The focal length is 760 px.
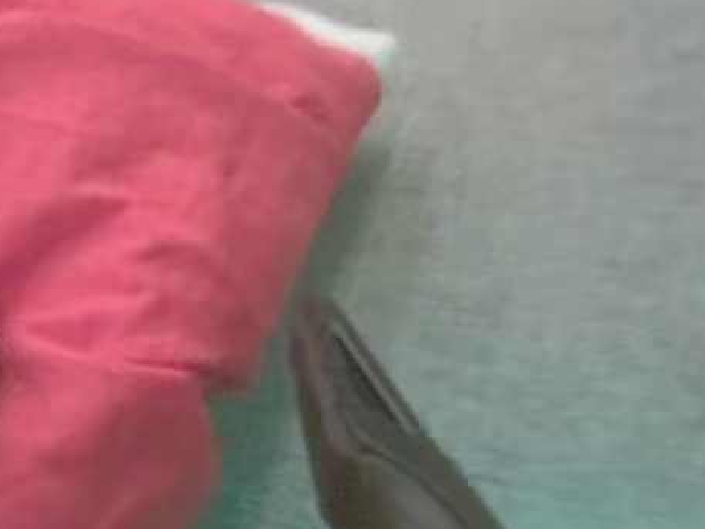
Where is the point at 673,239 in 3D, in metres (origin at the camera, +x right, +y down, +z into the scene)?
(0.049, -0.004, 0.140)

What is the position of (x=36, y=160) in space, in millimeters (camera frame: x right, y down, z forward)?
(-44, -15, 100)

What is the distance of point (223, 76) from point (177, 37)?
0.011 metres

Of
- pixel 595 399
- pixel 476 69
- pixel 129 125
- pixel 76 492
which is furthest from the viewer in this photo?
pixel 476 69

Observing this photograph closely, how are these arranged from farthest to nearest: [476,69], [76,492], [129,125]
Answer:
[476,69] > [129,125] > [76,492]

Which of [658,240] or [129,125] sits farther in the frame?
[658,240]

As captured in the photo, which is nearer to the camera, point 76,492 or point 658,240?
point 76,492

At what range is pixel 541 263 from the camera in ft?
0.459

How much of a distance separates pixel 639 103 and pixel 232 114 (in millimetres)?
82

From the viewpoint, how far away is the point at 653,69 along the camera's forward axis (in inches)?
6.43

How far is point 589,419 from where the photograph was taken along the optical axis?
0.406 feet

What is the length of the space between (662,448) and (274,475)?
5.4 centimetres

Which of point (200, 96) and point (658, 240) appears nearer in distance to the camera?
point (200, 96)

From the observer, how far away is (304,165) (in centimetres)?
12.0

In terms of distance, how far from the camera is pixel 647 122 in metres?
0.155

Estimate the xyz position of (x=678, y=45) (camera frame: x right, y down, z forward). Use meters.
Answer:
(0.060, -0.042, 0.167)

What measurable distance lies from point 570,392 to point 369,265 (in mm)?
38

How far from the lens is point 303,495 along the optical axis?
0.120 metres

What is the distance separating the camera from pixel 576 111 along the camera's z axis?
0.159 meters

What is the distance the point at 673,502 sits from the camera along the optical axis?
11.6cm

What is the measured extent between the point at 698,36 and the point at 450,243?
0.218 ft

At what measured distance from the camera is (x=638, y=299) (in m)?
0.134
